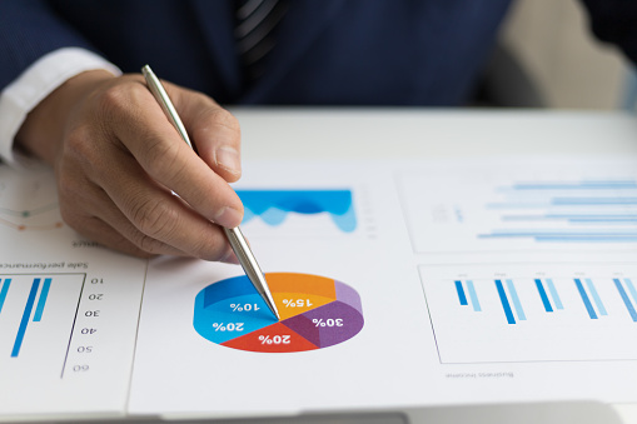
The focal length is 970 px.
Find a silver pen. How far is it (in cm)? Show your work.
Pixel: (229, 233)
Opposite edges: (147, 65), (279, 318)
Size in the image = sqrt((279 - 147)^2 + (318 - 65)^2) = 285 px
Physical size: about 12.8 cm
Distance = focal length * physical size / size in the image = 970 * 12.8 / 285 = 43.6 cm
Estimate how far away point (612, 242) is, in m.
0.476
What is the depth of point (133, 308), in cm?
42.8
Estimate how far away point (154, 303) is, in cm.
43.2
